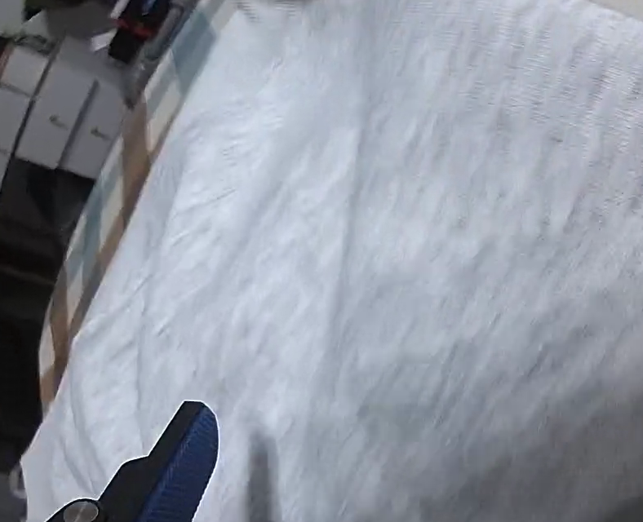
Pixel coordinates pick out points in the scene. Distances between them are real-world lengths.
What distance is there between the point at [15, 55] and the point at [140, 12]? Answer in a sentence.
The point at [15, 55] and the point at [140, 12] sit about 0.52 m from each other.

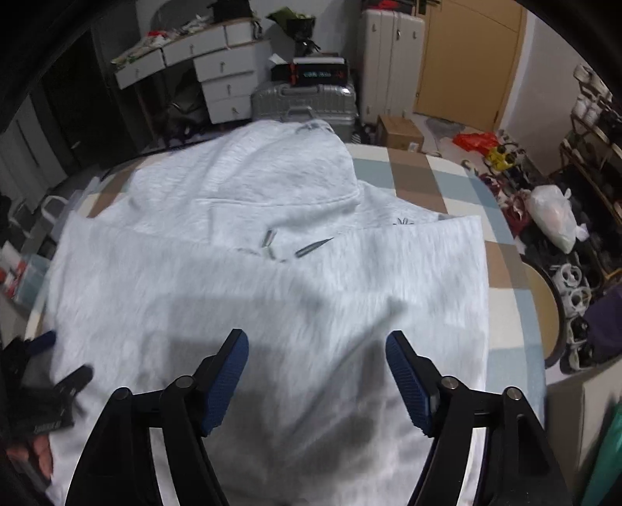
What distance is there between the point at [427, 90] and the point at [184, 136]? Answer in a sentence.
The point at [427, 90] and the point at [184, 136] sit about 1.64 m from each other.

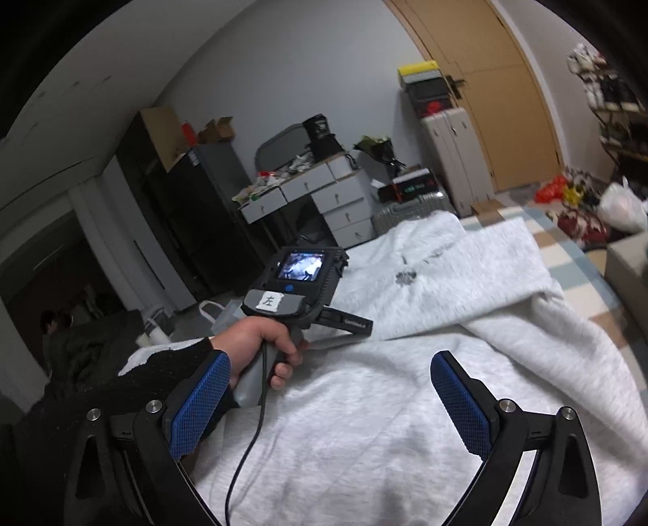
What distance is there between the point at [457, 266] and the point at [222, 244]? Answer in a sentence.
The point at [457, 266] and the point at [222, 244] sit about 1.96 m from each other.

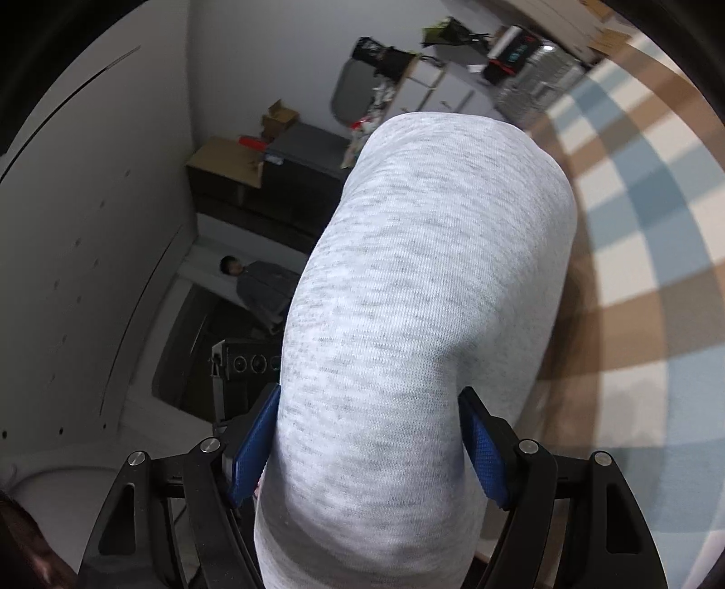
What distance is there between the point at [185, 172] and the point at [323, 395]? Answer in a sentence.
The point at [185, 172] and the point at [323, 395] sit about 3.06 m from each other.

